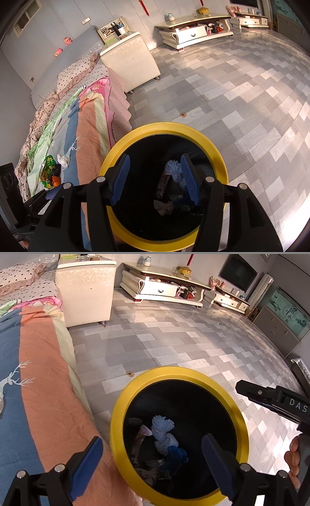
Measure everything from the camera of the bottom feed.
Operator: Depth estimate for the striped blanket located at <36, 379>, please. Write numbers in words.
Robot: twenty-three centimetres
Operator: The low TV cabinet located at <164, 287> is how far from the camera? Write numbers in words.
Robot: one hundred seventy-two centimetres
Operator: camera to the white nightstand located at <84, 289> distance pls
Write numbers in words.
Robot: eighty-seven centimetres
Operator: Which is farther from the spot the photo was taken from, point <209, 280> or point <145, 347>?
Robot: point <209, 280>
Operator: What's the camera's distance to point <72, 480>? Write numbers in words.
Robot: six centimetres
Operator: the depth at point <140, 370>? Write numbers in words.
Robot: one hundred one centimetres
Operator: Looking at this photo, what's the depth of point <253, 428>? Write numbers in words.
Robot: one hundred three centimetres
Operator: Is point <251, 329> set back farther from the camera than point <197, 412>?
Robot: yes
